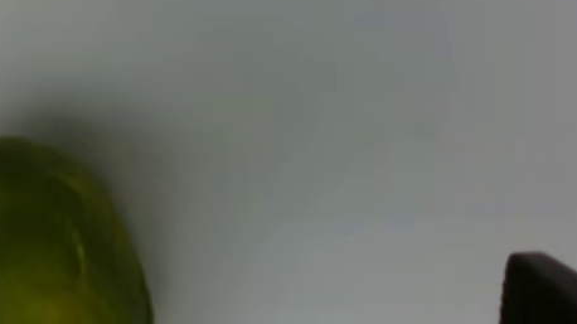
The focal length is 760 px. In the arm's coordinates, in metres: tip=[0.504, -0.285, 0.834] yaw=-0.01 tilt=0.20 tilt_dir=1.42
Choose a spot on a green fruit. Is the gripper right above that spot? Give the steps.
Green fruit: pixel (18, 235)
Where the gripper would land: (196, 144)
Offset right in the image ≈ -0.042 m
Offset up in the image ≈ -0.007 m
Image right, in the arm's axes = (cos(yaw), sin(yaw)) = (cos(-0.01), sin(-0.01)) = (1.000, -0.010)
Image up, in the arm's axes = (-sin(yaw), cos(yaw)) = (0.010, 1.000)
Move = offset right × image right + offset up × image up = -0.042 × (1.000, -0.010) + (-0.007) × (0.010, 1.000) = (-0.042, -0.007) m
New position = tip + move = (0.504, -0.285) + (-0.042, -0.007) = (0.462, -0.292) m
Length of the move = √((-0.042)² + (-0.007)²) = 0.043 m
Lined up (within 0.02 m)? 0.043 ≥ 0.02, so no
